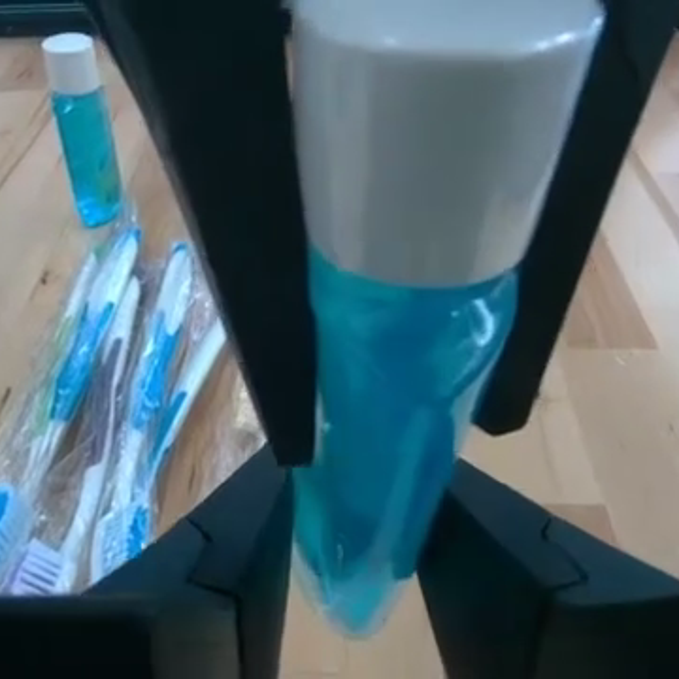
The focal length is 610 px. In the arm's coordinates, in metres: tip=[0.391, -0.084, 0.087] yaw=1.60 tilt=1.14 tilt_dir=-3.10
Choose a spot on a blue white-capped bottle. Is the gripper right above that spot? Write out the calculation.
Blue white-capped bottle: pixel (436, 85)
Where the gripper would land: (340, 648)
Offset right in the image ~ 0.001 m
Offset up in the image ~ -0.026 m, ignoring height (the point only appears above the landing spot because of the viewpoint)
Image right, in the arm's axes = (cos(yaw), sin(yaw)) = (cos(1.60), sin(1.60)) = (-0.029, 1.000)
Image up, in the arm's axes = (-sin(yaw), cos(yaw)) = (-1.000, -0.029)
Move = offset right * image right + offset up * image up = 0.001 * (-0.029, 1.000) + (-0.026) * (-1.000, -0.029) = (0.026, 0.002) m
Goal = tip + move = (0.391, -0.084) + (0.026, 0.002) = (0.417, -0.082) m
Distance to move = sqrt(0.026**2 + 0.002**2) = 0.026 m
Lined up (within 0.02 m)? 0.026 >= 0.02, so no
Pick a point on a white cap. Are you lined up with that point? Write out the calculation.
White cap: pixel (68, 48)
Where the gripper would land: (340, 648)
Offset right in the image ~ -0.111 m
Offset up in the image ~ 0.220 m
Image right, in the arm's axes = (cos(yaw), sin(yaw)) = (cos(1.60), sin(1.60)) = (-0.029, 1.000)
Image up, in the arm's axes = (-sin(yaw), cos(yaw)) = (-1.000, -0.029)
Move = offset right * image right + offset up * image up = -0.111 * (-0.029, 1.000) + 0.220 * (-1.000, -0.029) = (-0.217, -0.117) m
Goal = tip + move = (0.391, -0.084) + (-0.217, -0.117) = (0.174, -0.201) m
Distance to move = sqrt((-0.217)**2 + (-0.117)**2) = 0.247 m
Lined up (within 0.02 m)? 0.247 >= 0.02, so no
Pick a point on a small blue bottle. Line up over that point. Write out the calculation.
Small blue bottle: pixel (80, 106)
Where the gripper would land: (340, 648)
Offset right in the image ~ -0.112 m
Offset up in the image ~ 0.216 m
Image right, in the arm's axes = (cos(yaw), sin(yaw)) = (cos(1.60), sin(1.60)) = (-0.029, 1.000)
Image up, in the arm's axes = (-sin(yaw), cos(yaw)) = (-1.000, -0.029)
Move = offset right * image right + offset up * image up = -0.112 * (-0.029, 1.000) + 0.216 * (-1.000, -0.029) = (-0.213, -0.118) m
Goal = tip + move = (0.391, -0.084) + (-0.213, -0.118) = (0.178, -0.202) m
Distance to move = sqrt((-0.213)**2 + (-0.118)**2) = 0.244 m
Lined up already (within 0.02 m)? 0.244 >= 0.02, so no
